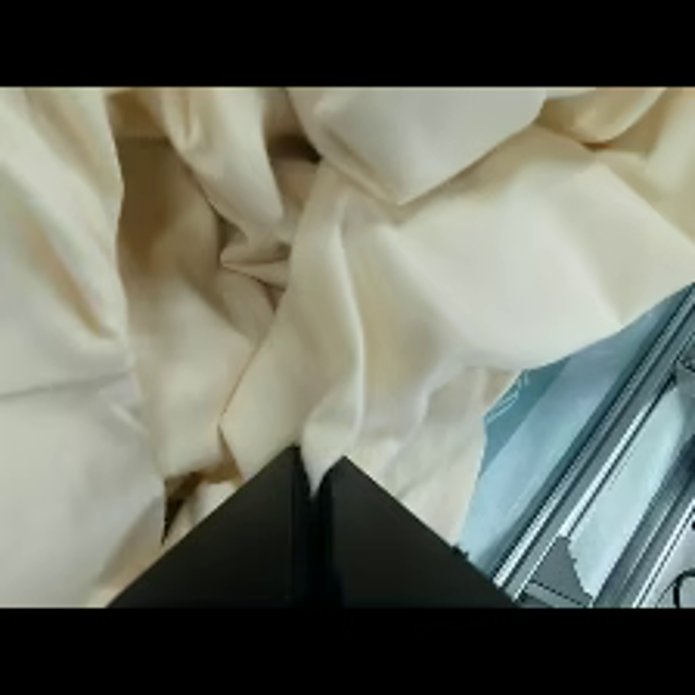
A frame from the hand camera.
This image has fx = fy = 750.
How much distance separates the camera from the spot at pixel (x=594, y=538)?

Roughly 411 mm from the viewpoint.

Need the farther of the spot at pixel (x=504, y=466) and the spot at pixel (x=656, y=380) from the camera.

The spot at pixel (x=656, y=380), it's more distant.

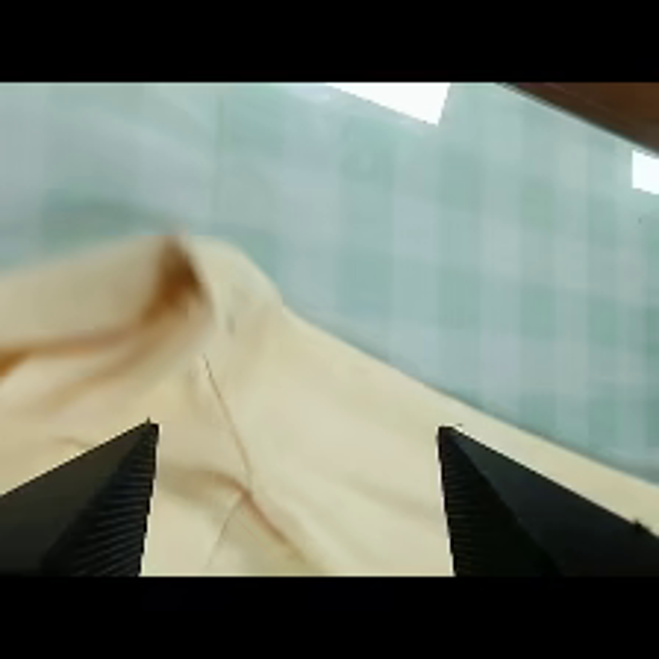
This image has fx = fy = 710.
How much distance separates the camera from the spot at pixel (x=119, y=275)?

Roughly 309 mm from the viewpoint.

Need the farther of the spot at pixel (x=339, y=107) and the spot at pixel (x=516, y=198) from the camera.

The spot at pixel (x=516, y=198), it's more distant.

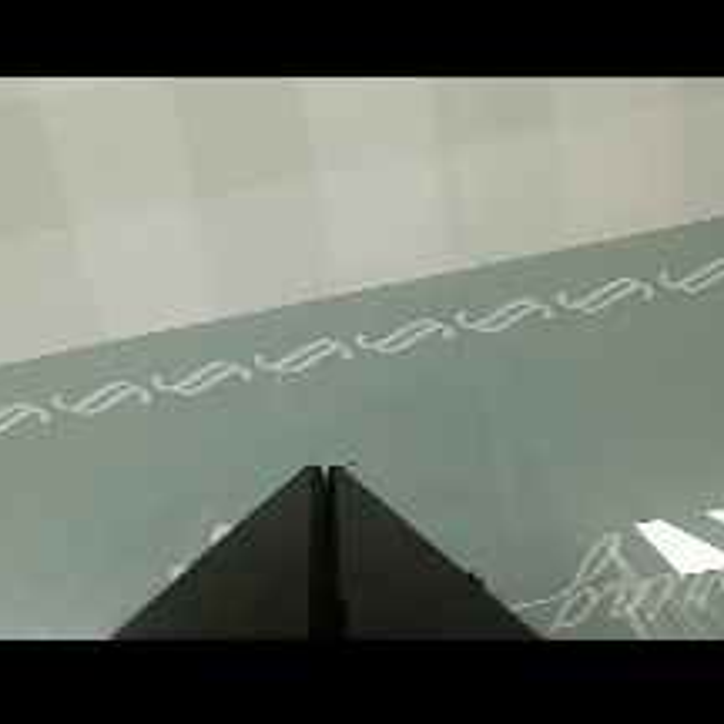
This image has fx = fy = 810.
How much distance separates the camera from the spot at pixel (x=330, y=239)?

Roughly 270 mm from the viewpoint.

